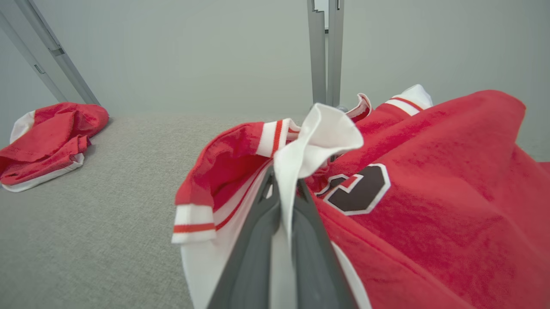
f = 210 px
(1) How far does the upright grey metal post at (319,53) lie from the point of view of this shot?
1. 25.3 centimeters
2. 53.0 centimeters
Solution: 2
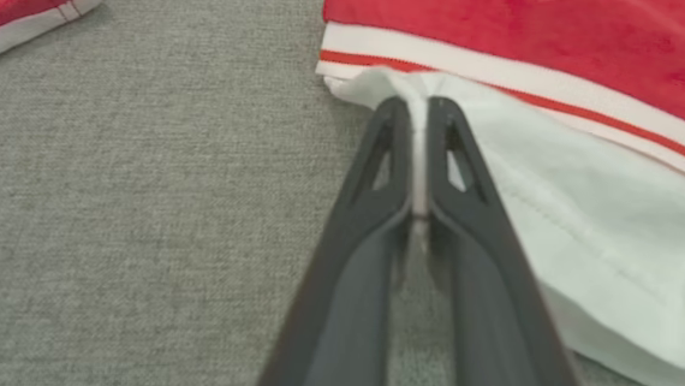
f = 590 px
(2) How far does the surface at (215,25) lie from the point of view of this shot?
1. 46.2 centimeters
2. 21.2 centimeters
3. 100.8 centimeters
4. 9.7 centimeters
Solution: 2
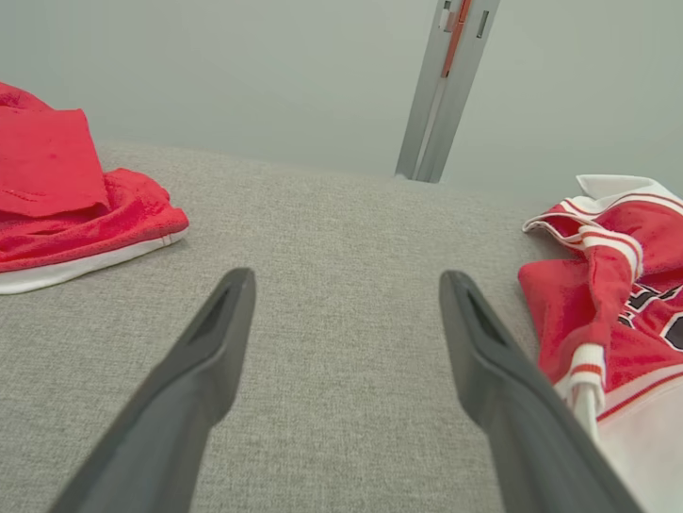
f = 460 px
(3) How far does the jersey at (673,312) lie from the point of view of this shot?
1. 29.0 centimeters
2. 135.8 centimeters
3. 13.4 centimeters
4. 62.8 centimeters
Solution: 1
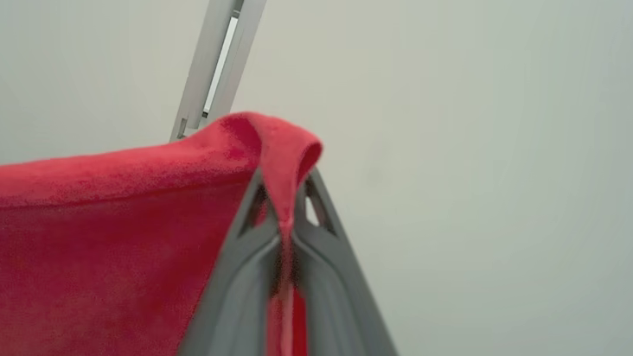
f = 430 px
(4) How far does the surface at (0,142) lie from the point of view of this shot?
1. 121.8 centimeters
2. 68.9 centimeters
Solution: 2
